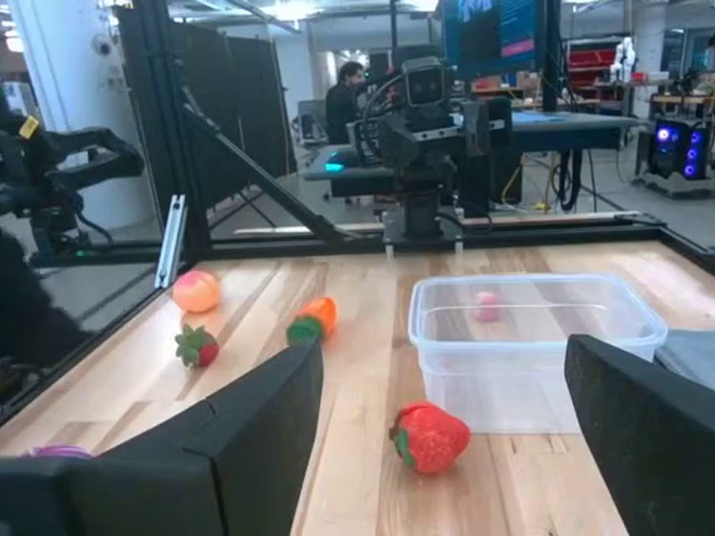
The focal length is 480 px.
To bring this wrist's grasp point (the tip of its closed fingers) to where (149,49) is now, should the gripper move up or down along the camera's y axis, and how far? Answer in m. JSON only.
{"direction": "up", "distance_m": 0.316}

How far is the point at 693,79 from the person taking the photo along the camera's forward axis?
12.182 feet

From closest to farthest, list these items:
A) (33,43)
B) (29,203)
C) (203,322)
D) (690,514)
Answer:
(690,514), (203,322), (29,203), (33,43)

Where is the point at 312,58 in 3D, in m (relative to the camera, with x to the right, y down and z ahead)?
(-0.367, -1.731, 4.062)

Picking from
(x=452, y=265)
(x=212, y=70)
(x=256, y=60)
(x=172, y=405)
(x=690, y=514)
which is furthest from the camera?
(x=256, y=60)

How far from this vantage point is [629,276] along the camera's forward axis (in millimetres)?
594

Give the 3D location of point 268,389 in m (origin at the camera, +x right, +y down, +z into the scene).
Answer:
(-0.014, 0.020, 0.080)

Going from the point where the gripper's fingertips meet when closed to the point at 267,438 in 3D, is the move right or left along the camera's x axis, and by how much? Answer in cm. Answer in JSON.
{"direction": "left", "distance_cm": 3.4}

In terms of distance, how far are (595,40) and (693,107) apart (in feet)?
3.510

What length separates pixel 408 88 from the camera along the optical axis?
0.569 metres

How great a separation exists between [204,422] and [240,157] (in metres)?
0.713

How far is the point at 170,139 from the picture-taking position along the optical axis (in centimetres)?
72.8

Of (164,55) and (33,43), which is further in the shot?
(33,43)

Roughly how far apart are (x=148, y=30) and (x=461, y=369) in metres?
0.630

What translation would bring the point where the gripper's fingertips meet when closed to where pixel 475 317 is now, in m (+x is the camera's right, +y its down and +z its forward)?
(0.084, 0.024, 0.312)

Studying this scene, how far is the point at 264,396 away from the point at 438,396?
0.282m

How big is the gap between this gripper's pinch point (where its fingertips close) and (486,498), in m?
0.235

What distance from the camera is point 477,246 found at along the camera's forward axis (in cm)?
74.8

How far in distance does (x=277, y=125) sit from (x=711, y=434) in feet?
15.121

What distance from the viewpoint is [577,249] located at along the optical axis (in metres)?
0.706

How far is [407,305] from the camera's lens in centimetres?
57.3

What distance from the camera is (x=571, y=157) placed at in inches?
53.14

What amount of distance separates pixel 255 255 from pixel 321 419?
17.63 inches

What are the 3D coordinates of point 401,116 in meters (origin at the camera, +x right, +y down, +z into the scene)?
(0.053, -0.177, 0.569)

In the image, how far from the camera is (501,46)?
1.031 m

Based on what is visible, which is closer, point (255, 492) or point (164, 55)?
point (255, 492)

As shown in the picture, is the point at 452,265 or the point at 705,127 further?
the point at 705,127
